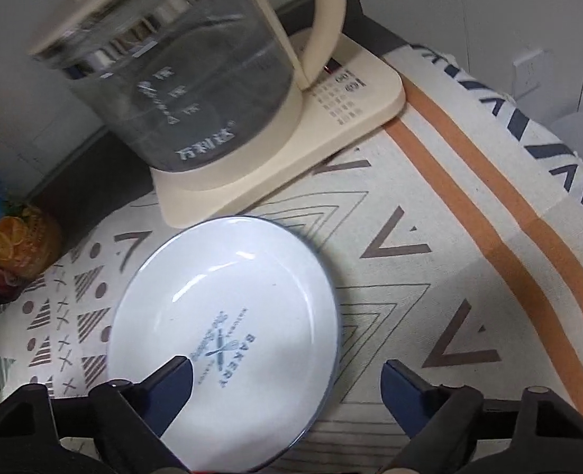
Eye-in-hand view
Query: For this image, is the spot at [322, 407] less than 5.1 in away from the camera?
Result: No
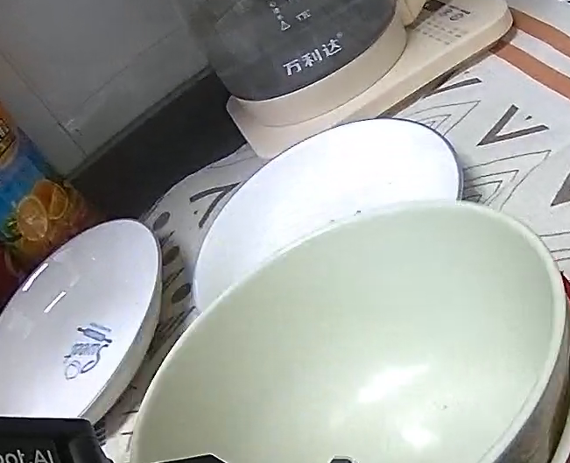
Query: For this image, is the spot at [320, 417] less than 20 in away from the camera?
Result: Yes
